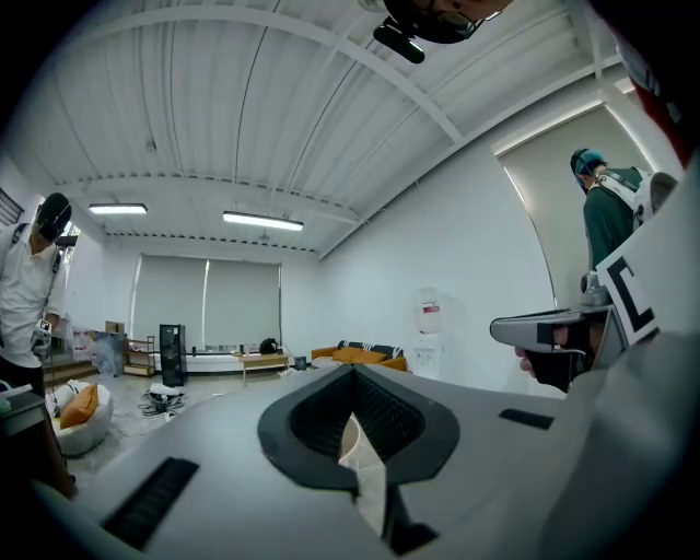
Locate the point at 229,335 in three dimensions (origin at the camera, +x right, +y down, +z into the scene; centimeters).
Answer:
(-256.4, 115.3, 297.2)

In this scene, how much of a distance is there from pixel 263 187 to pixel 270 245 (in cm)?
188.7

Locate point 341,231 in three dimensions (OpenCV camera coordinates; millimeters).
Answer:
(-154, -1006, 3224)

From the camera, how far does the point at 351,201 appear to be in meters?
2.43

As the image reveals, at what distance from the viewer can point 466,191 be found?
1.40 meters

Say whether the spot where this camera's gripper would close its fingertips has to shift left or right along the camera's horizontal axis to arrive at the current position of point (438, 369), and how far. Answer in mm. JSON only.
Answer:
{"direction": "right", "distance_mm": 802}

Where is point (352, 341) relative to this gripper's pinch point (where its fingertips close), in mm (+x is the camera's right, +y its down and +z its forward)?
(51, 1048, 2781)

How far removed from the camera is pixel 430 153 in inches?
59.10

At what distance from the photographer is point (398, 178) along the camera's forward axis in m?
1.90

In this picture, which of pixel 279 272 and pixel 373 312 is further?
pixel 279 272

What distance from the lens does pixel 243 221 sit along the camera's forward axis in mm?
1978

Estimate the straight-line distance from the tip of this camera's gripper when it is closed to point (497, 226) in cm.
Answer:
180.3

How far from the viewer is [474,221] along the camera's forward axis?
1.36m

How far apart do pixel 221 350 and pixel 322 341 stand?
2.28 meters

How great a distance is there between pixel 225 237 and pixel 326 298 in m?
2.62

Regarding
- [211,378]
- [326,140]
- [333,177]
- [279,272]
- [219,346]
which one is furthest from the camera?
[279,272]

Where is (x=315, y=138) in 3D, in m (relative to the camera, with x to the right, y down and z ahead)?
(-0.348, -1.470, 1.361)

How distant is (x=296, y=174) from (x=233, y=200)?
108.2cm

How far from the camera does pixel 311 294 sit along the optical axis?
401.5cm

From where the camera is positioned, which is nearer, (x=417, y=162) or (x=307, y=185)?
(x=417, y=162)

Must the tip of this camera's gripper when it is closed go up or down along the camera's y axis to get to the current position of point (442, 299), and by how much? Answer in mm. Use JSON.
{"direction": "down", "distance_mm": 139}

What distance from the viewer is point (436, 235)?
1.72 metres

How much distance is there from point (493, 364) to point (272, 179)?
3.15 meters

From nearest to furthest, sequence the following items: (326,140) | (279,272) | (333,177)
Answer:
1. (326,140)
2. (333,177)
3. (279,272)

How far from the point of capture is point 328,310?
375.4cm

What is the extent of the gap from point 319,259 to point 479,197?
3.60 m

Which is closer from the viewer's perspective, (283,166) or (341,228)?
(283,166)
